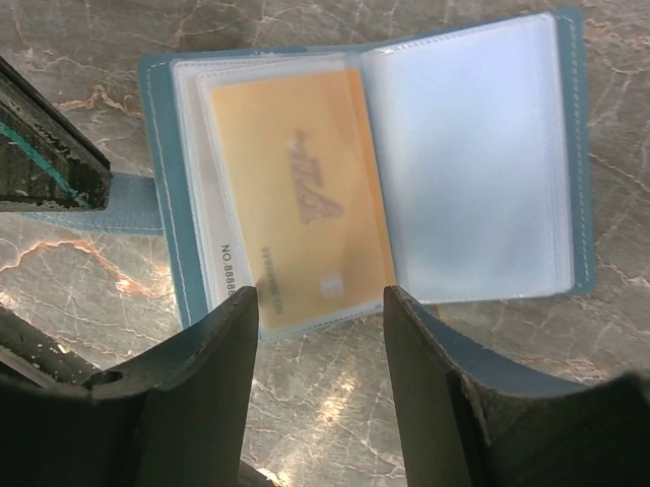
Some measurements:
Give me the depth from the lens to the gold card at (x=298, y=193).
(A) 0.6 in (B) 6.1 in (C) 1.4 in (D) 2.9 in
B
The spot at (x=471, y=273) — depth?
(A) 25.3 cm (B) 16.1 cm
B
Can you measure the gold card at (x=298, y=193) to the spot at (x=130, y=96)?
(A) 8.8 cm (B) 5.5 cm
A
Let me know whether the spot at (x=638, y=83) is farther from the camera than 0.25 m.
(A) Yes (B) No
B
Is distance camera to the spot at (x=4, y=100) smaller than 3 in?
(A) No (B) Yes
A
